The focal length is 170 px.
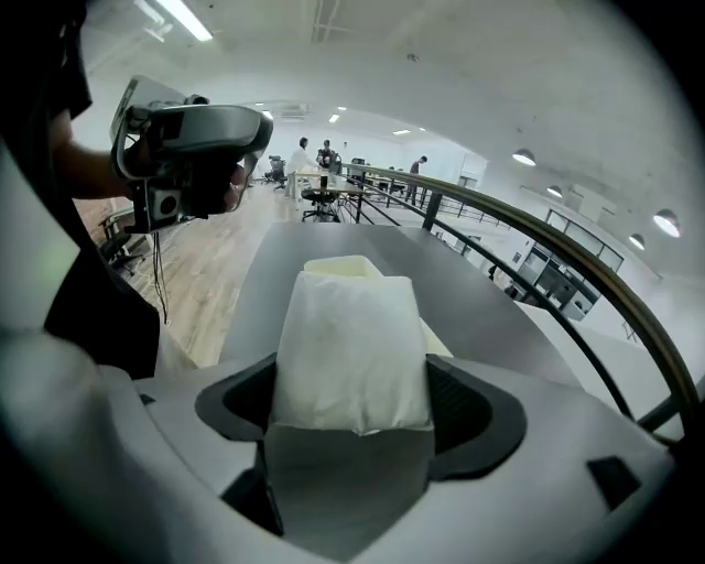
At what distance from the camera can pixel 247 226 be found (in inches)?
105.08

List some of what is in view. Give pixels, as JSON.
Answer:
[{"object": "white packet", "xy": [353, 340]}]

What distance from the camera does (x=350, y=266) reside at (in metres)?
0.332

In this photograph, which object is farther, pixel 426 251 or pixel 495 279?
pixel 495 279

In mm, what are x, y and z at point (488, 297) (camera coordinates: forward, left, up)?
(470, -456, -66)

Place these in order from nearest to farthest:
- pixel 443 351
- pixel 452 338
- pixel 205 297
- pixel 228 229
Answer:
pixel 443 351, pixel 452 338, pixel 205 297, pixel 228 229

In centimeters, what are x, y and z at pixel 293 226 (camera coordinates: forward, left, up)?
(69.7, 26.2, 23.0)

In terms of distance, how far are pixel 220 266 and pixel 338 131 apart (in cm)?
624.8

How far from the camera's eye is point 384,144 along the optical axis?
5.203 meters

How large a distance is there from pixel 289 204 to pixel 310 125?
3896 mm

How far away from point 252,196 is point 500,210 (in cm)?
578.6

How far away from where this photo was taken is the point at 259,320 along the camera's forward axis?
30.4 centimetres

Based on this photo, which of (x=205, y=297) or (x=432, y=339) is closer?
(x=432, y=339)

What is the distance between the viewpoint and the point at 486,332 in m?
0.352

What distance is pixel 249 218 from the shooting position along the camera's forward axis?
9.694ft

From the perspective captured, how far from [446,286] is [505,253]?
8.140 m

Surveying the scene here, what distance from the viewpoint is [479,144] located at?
2905mm

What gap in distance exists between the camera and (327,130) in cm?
491.2
